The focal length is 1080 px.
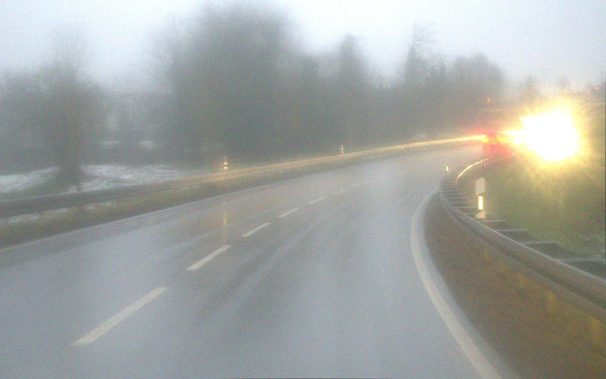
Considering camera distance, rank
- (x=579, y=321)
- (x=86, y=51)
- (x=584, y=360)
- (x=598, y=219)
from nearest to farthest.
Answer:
(x=584, y=360) → (x=579, y=321) → (x=598, y=219) → (x=86, y=51)

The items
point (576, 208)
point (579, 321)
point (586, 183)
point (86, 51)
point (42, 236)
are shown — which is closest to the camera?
point (579, 321)

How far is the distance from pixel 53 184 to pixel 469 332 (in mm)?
52730

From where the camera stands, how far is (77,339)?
9144 mm

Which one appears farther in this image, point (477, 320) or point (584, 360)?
point (477, 320)

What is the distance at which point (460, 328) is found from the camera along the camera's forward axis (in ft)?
34.6

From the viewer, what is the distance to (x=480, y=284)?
47.3 feet

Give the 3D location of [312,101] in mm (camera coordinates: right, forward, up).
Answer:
(676, 65274, 5046)

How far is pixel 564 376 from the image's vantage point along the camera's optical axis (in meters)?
8.31

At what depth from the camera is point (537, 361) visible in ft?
29.4

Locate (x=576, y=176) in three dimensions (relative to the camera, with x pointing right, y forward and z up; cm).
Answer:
(913, 3586, 30)

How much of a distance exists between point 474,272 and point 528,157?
2172 mm

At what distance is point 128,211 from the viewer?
93.6 ft

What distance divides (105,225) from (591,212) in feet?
43.2

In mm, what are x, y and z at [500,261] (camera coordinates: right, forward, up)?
(2722, 14735, -1025)

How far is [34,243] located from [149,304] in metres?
7.63

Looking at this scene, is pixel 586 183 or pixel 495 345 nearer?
pixel 495 345

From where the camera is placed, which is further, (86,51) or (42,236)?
(86,51)

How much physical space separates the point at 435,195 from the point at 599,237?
41.7 ft

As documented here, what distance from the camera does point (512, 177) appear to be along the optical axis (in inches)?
583

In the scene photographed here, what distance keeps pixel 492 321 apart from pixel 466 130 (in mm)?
4307

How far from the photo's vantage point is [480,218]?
48.7 ft

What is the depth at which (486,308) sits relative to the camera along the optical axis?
11.8m
